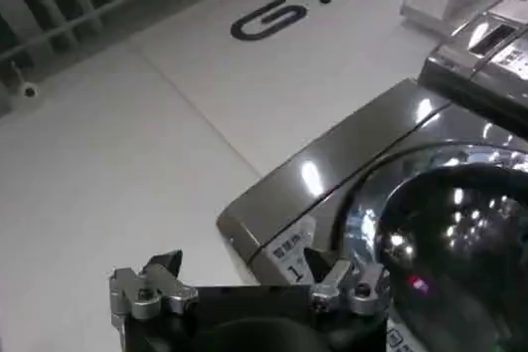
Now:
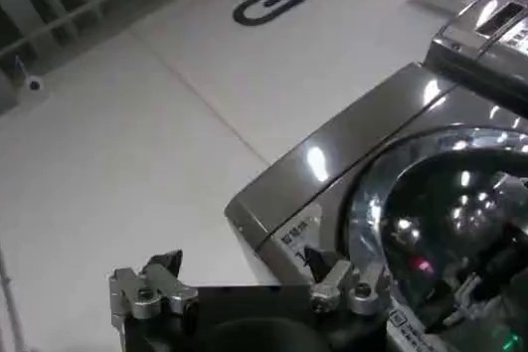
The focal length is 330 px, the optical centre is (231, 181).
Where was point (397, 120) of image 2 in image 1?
[391, 135]
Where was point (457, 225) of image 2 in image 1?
[451, 243]
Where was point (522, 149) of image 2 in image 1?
[514, 167]
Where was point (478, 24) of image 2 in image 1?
[471, 44]
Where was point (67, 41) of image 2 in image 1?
[64, 49]
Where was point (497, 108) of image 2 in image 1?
[490, 126]
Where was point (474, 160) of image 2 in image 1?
[467, 177]
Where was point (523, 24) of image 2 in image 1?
[515, 45]
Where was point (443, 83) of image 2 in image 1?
[438, 99]
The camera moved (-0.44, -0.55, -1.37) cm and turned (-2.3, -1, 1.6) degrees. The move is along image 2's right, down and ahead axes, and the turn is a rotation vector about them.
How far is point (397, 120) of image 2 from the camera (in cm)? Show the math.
Match in image 1: (391, 135)
Lens distortion: small
Without the rotation = (391, 135) rotated by (2.3, 1, -1.6) degrees = (398, 116)
Shift in y = 116 − 120 = -4 px, too small to triangulate
Estimated depth ≈ 76.9 cm
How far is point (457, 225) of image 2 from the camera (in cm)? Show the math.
Match in image 1: (451, 243)
Lens distortion: small
Without the rotation = (451, 243) rotated by (2.3, 1, -1.6) degrees = (459, 224)
Shift in x = 459 − 457 = 2 px, too small to triangulate
Estimated depth ≈ 71.1 cm
